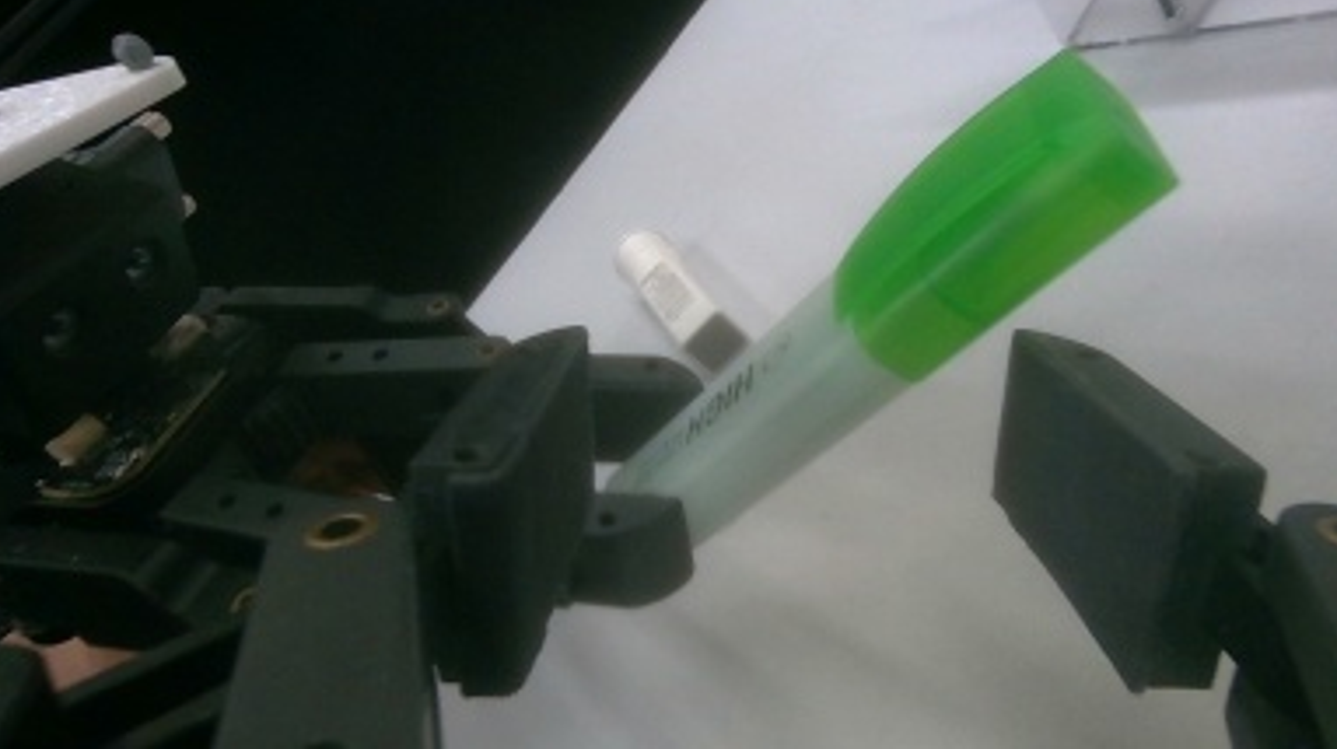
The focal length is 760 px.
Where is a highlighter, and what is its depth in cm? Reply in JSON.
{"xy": [1051, 169], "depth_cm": 8.6}
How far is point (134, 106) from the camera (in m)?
0.124
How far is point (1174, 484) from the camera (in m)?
0.070
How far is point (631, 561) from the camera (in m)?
0.126
